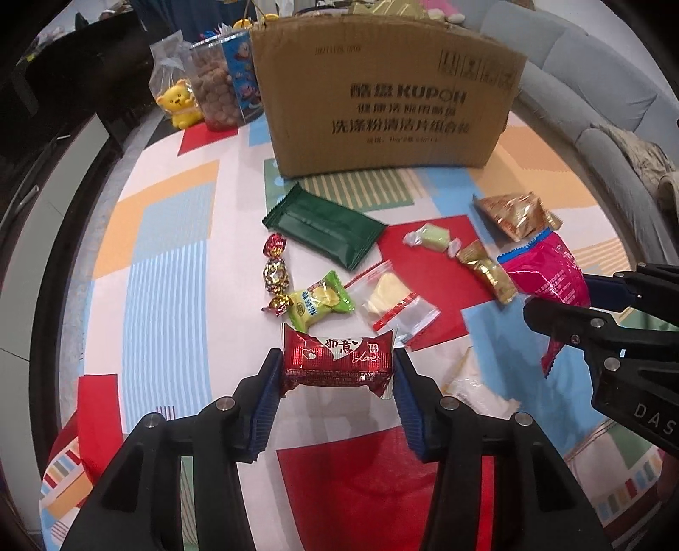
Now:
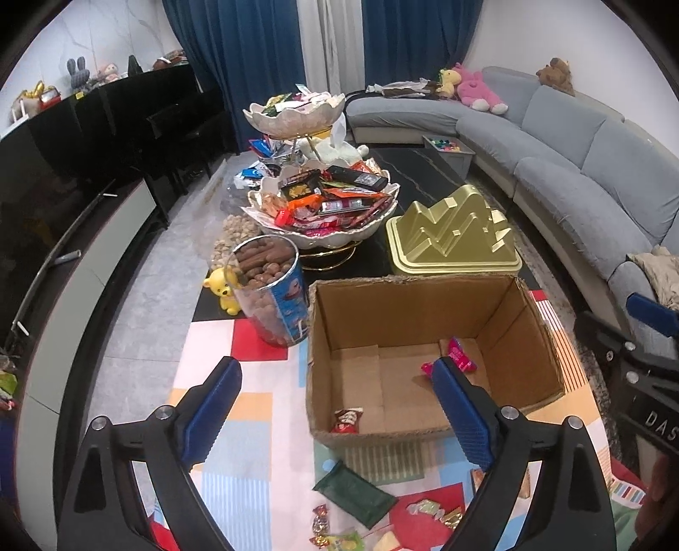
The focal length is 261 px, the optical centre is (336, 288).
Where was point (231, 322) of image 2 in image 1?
[182, 132]
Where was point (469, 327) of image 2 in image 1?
hidden
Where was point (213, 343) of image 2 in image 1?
[163, 151]
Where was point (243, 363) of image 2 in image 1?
[189, 152]
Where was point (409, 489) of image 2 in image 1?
[398, 217]
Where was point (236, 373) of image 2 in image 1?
on the gripper
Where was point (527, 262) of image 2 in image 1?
hidden
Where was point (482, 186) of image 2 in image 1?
hidden
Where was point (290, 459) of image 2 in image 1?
[236, 205]
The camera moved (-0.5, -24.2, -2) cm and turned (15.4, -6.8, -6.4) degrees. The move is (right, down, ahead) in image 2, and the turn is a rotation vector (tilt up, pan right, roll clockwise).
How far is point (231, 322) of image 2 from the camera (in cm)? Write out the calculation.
In image 1: (182, 132)
Lens distortion: too large to triangulate
Estimated depth ≈ 42.1 cm
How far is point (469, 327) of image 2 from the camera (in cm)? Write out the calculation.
In image 1: hidden, so can't triangulate
Estimated depth ≈ 32.9 cm
